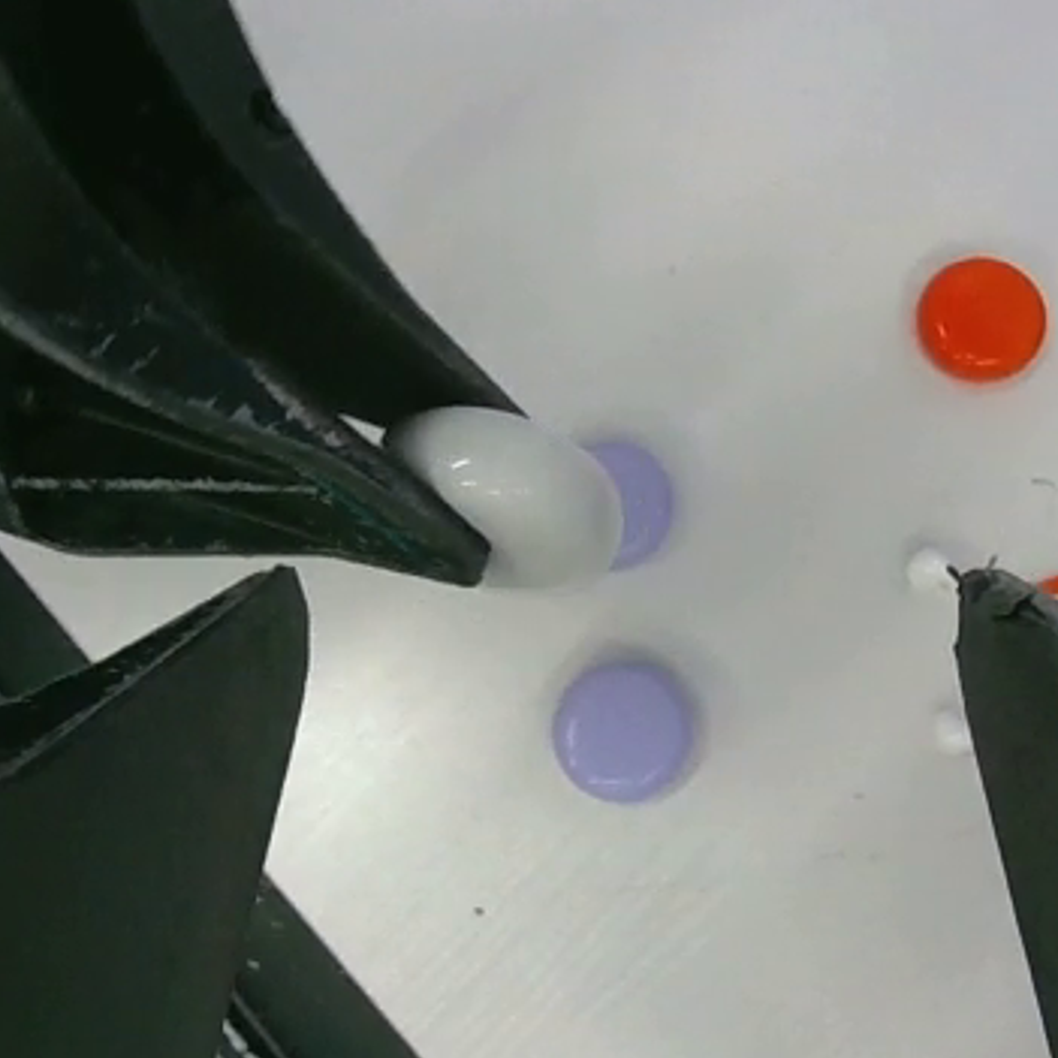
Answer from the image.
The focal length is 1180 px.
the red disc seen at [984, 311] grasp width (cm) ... 4.8
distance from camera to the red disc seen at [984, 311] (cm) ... 44.9
